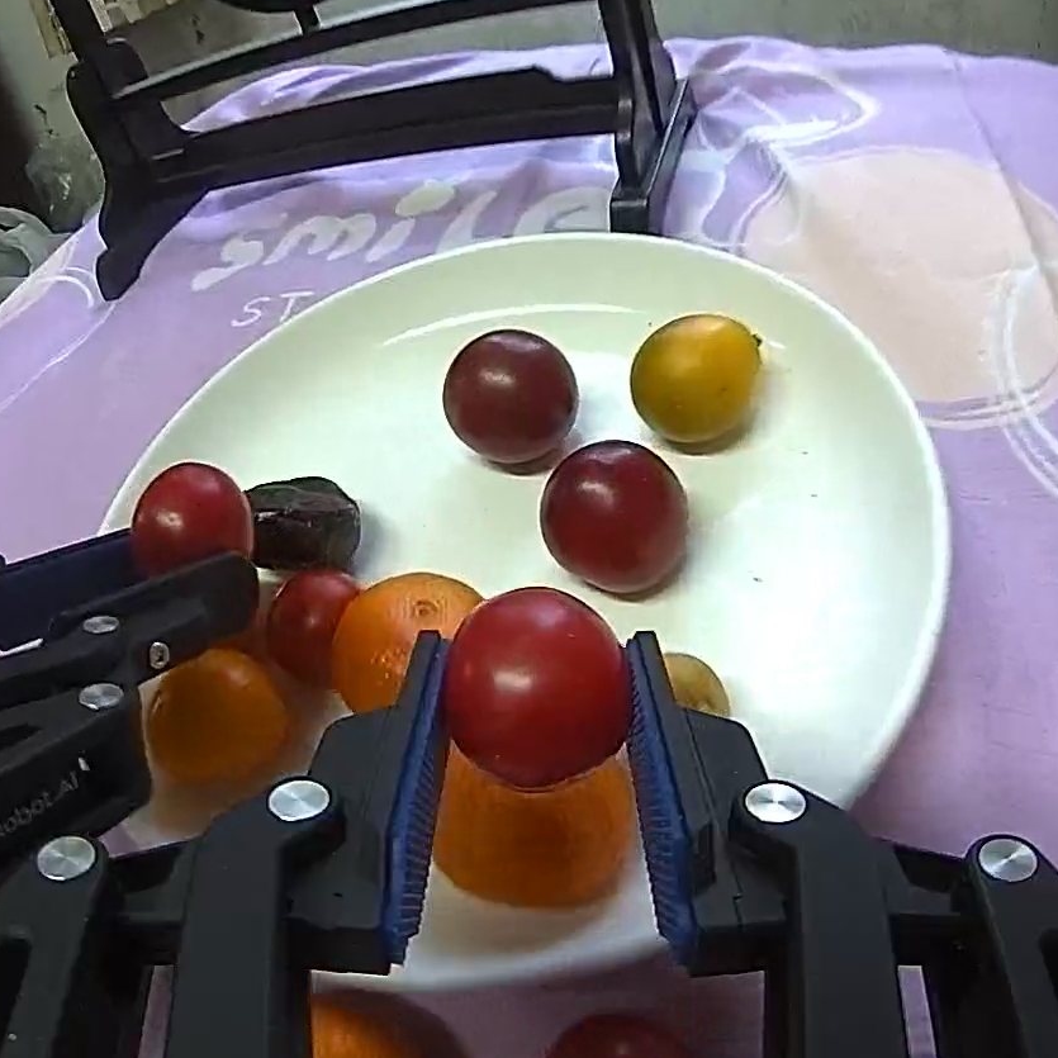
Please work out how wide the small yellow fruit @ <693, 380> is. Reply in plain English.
Something like 3.7 centimeters.

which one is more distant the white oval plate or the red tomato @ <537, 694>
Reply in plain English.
The white oval plate sits farther back.

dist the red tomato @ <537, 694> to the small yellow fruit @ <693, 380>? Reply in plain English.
Estimated: 13.8 centimeters.

